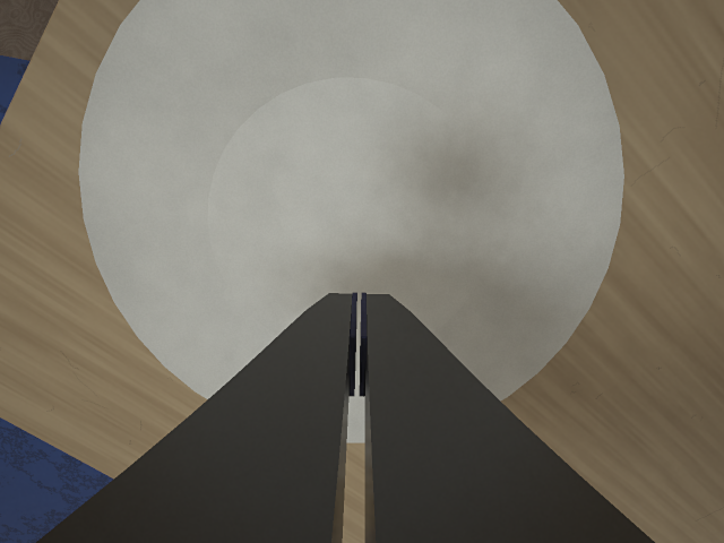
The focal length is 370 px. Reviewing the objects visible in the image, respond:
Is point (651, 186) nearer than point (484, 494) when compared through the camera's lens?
No

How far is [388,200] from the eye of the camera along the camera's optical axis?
175 mm

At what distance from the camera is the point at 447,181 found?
0.17 meters

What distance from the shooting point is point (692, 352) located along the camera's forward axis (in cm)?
20.7

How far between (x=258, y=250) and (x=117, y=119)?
8.0 cm

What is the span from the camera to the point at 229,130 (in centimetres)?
16.4

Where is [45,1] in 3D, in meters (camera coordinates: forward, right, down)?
(0.557, -0.479, -0.408)

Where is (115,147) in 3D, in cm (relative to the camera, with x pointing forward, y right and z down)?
(15.8, -10.6, -5.3)

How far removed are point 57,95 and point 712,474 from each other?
16.89 inches

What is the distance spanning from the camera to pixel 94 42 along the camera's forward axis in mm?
156

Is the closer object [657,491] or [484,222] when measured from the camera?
[484,222]

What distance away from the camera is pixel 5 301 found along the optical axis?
0.667 ft

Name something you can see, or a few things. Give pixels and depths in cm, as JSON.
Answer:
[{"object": "plate", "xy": [351, 177], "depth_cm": 17.1}]

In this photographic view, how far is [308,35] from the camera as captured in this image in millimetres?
146

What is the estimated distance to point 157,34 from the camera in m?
0.14

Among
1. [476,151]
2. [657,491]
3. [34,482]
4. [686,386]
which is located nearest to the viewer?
[476,151]

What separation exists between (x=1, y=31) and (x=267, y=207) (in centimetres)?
67.3

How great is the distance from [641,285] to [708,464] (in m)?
0.15
